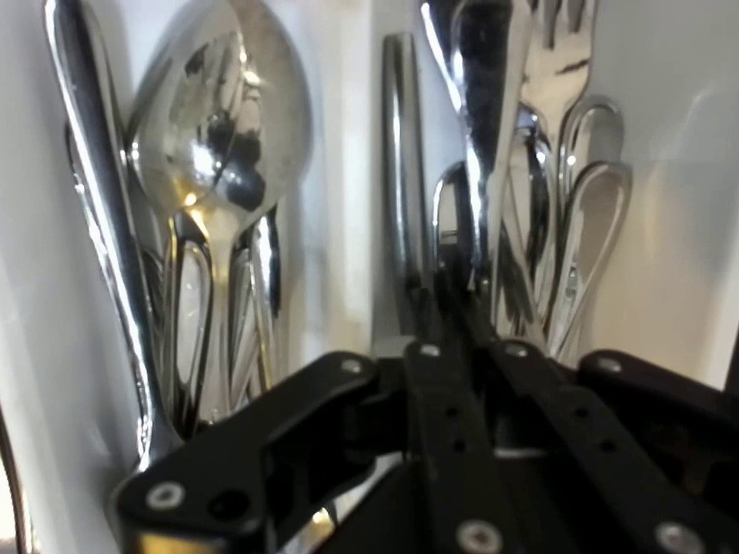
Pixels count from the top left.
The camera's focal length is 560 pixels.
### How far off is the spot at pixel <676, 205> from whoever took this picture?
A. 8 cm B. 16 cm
B

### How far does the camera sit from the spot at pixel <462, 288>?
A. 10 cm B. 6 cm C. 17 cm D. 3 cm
C

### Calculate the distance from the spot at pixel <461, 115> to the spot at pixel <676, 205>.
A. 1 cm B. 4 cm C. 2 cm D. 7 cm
D

